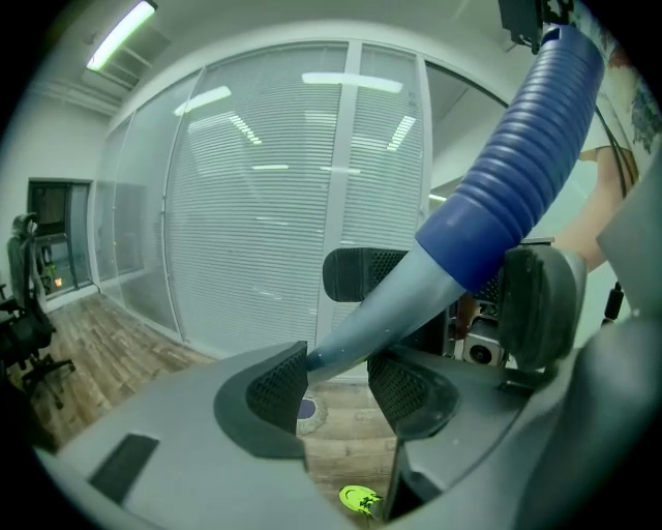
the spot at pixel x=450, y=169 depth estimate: 226.1 cm
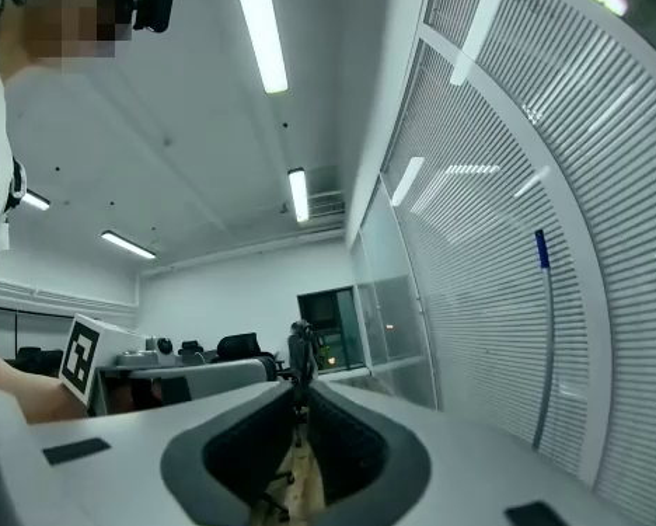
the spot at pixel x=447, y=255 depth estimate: 123.2 cm
